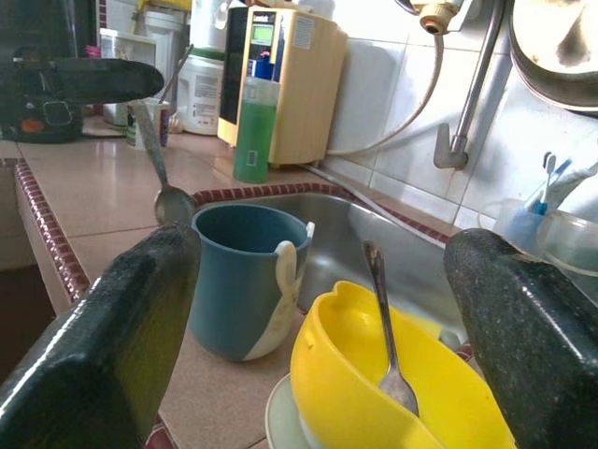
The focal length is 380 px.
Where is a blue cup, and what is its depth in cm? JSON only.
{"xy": [234, 327], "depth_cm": 24.9}
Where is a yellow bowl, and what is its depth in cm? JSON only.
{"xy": [339, 360], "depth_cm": 15.9}
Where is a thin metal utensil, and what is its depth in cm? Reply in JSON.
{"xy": [393, 383], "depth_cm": 21.0}
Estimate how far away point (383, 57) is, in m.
0.732
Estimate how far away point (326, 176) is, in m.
0.785
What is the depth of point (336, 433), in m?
0.160
